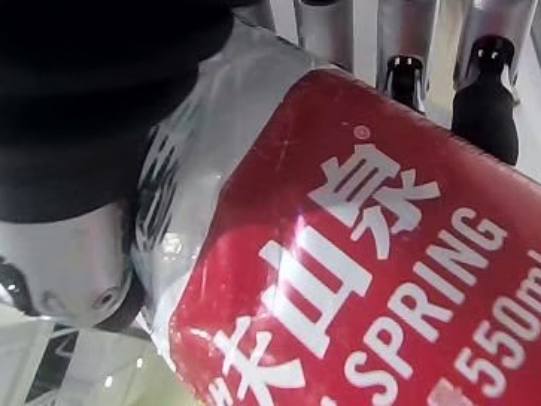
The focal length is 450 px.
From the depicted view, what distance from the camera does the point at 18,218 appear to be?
0.069 m

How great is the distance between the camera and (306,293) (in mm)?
72

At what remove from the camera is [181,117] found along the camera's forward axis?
8.5cm

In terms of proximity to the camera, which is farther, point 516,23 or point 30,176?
point 516,23

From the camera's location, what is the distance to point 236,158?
0.082 m

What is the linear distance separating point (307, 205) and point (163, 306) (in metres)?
0.033

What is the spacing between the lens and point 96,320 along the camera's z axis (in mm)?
97

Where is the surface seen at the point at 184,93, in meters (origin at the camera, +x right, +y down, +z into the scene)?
(-0.012, -0.015, 0.064)

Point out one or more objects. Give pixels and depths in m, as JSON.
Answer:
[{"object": "bottle", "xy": [441, 293], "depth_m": 0.065}]

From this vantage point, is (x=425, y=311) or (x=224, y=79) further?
(x=224, y=79)

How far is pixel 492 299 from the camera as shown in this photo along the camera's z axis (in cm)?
6.4

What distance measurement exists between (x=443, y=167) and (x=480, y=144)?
52 mm

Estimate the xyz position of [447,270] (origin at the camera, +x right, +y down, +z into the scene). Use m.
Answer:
(0.027, 0.010, 0.066)

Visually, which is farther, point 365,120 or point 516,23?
point 516,23

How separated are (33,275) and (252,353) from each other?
0.127 ft

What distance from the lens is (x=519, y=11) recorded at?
0.107 m

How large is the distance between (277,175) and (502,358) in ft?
0.147

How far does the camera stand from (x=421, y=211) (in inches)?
2.77
